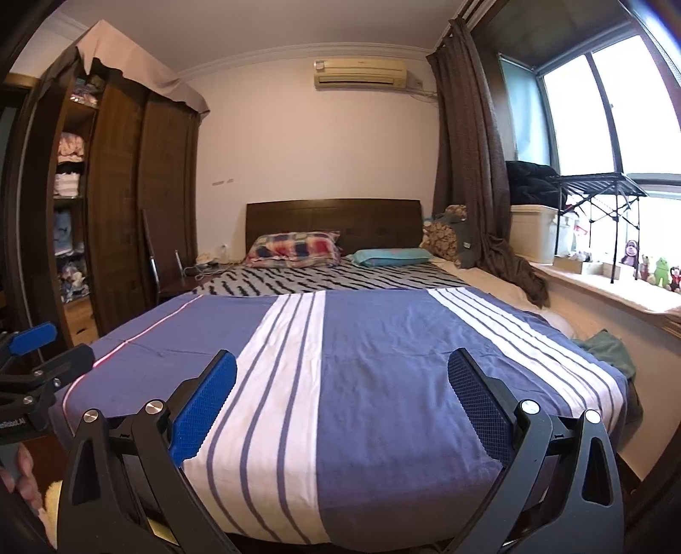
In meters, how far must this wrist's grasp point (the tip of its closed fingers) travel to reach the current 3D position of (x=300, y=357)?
0.48

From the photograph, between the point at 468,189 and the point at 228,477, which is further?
the point at 468,189

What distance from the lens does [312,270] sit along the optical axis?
5.409 ft

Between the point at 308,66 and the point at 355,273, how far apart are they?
6.704ft

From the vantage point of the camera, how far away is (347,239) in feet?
6.95

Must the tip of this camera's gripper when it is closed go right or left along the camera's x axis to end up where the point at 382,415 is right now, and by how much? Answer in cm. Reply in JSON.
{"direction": "right", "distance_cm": 6.6}

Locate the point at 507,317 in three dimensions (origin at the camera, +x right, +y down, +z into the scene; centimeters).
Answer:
(56.8, 12.6, 74.9)

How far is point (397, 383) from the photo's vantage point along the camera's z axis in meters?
0.45

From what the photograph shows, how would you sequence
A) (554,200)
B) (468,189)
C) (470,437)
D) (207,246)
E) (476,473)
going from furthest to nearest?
(207,246), (468,189), (554,200), (470,437), (476,473)

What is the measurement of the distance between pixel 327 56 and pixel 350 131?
88.6cm

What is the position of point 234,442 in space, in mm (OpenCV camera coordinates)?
(-153, 237, 307)

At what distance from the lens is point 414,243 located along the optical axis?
212.6cm

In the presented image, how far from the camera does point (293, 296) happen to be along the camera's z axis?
43.13 inches

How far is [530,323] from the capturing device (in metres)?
0.69

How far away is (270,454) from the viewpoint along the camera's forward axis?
11.57 inches

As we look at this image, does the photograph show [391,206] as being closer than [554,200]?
No

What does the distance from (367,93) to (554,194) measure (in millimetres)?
1768

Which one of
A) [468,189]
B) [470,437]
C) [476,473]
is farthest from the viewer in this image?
[468,189]

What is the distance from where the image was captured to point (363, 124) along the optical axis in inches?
78.79

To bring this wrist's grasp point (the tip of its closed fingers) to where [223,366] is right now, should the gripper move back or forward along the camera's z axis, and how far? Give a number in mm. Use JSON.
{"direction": "back", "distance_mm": 32}

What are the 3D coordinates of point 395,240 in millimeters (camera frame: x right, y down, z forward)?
(458, -332, 2122)

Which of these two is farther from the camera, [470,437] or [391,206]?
[391,206]

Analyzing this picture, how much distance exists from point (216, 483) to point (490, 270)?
159.2 centimetres

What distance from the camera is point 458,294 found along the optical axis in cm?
106.5

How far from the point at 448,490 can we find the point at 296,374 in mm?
363

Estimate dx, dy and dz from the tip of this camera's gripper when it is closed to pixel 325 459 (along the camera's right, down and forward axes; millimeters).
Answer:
(-20, 203, 162)

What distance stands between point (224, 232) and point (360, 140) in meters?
1.45
